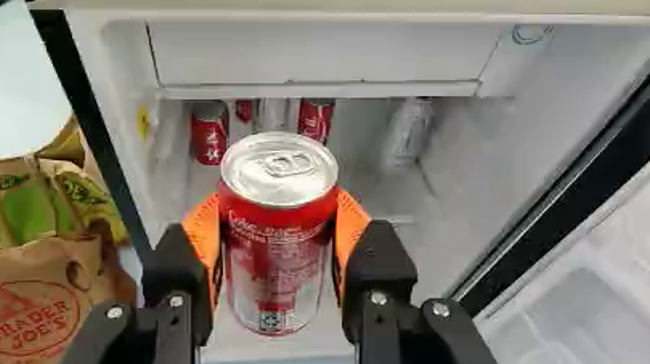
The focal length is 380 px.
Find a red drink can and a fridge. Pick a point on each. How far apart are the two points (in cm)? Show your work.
Red drink can: pixel (278, 185), depth ~ 16.1 cm
Fridge: pixel (585, 199), depth ~ 33.6 cm
Difference in the image plane ~ 27.6 cm
Depth difference = 33.6 - 16.1 = 17.5 cm
Distance = sqrt(difference in the image plane**2 + depth difference**2) = sqrt(27.6**2 + 17.5**2) = 32.7 cm
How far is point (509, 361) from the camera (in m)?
0.42
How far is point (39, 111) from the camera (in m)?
1.29
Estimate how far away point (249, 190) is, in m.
0.16
